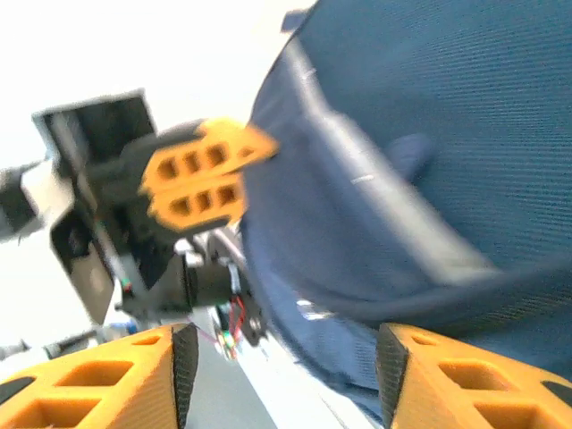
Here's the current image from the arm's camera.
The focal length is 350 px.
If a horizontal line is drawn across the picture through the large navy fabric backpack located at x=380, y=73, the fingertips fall below it.
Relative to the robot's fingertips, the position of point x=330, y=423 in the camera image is lower.
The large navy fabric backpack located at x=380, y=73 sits 104mm from the gripper's fingertips.
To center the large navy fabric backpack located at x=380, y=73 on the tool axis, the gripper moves 34mm right and 63mm up.
